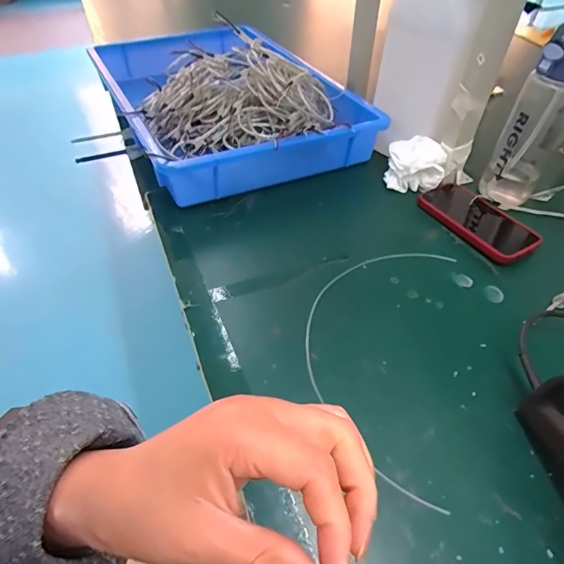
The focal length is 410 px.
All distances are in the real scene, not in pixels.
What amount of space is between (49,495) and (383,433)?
11.38 inches

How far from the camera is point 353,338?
0.454 metres

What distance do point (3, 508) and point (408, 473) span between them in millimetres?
304

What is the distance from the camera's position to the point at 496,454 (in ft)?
1.225

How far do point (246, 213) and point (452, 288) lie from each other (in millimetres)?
297

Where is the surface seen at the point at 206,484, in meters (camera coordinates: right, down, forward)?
(-0.029, 0.079, 0.159)

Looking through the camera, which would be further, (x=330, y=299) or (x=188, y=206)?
(x=188, y=206)

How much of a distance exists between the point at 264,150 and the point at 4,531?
1.617 ft

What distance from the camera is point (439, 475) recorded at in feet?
1.183

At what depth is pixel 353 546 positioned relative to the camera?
154mm

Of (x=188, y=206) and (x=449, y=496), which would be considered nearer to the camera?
(x=449, y=496)

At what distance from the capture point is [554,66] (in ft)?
1.605

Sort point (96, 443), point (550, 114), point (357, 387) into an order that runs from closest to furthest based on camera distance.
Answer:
1. point (96, 443)
2. point (357, 387)
3. point (550, 114)

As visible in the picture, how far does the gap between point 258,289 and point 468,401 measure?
10.14 inches

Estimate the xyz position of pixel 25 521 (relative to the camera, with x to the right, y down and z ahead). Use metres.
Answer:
(-0.113, 0.105, 0.179)

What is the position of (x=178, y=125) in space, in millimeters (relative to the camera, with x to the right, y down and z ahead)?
(-168, -255, 664)

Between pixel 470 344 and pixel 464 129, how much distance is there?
12.65 inches

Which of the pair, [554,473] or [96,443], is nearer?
[96,443]

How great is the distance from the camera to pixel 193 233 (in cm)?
56.4

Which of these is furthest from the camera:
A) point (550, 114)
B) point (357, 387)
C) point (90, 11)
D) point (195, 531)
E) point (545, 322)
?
point (90, 11)

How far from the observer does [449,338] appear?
461 millimetres

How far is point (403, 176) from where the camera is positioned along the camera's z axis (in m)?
0.630

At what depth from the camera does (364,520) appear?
159 mm
